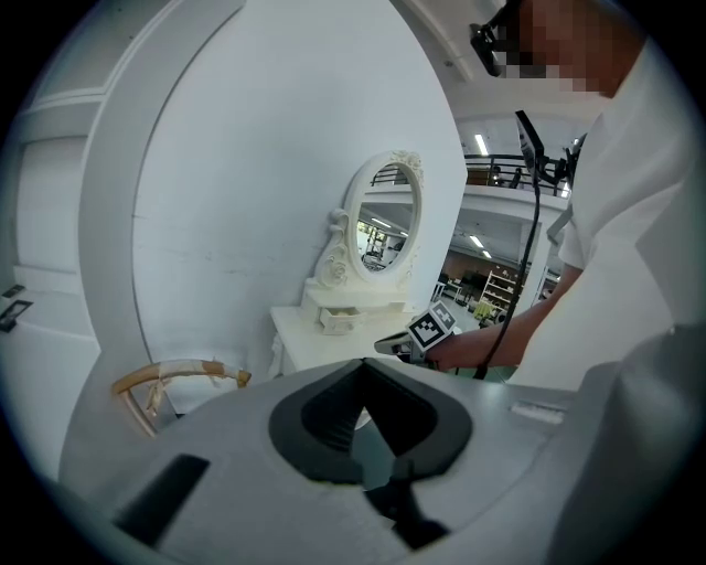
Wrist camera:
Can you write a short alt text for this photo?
A fisheye view past a dark gripper shows a person in white holding a device beside a white dressing table.
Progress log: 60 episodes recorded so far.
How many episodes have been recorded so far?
So far, 60 episodes have been recorded.
Distance from camera to the point at pixel column 339, row 321: does it exceed 40 centimeters? Answer yes or no.
Yes.
how far away is the spot at column 419, row 324 from the camera in this shot
31.1 centimeters.
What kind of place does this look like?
It is a large indoor space with white walls, an upper level with a railing, and bright strip lights.
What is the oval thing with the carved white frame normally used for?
It is a mirror, normally used for looking at your own reflection.
